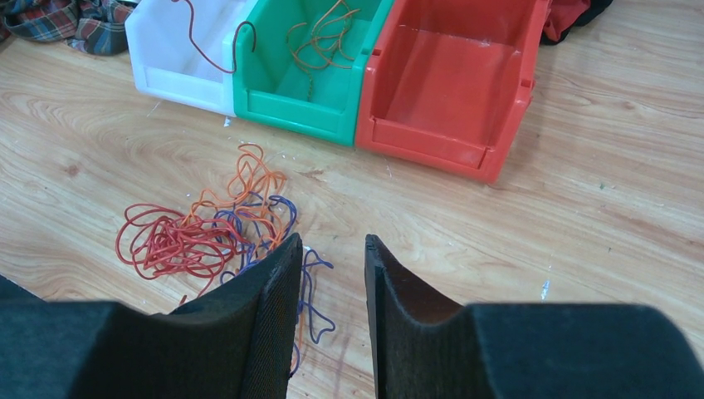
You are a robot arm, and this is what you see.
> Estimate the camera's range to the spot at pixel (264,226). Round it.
32 cm
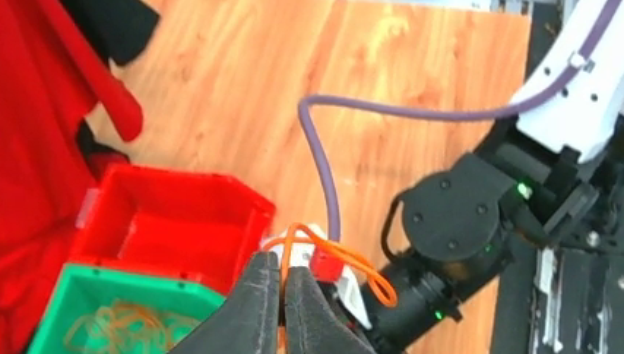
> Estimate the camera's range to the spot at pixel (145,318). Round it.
64 cm
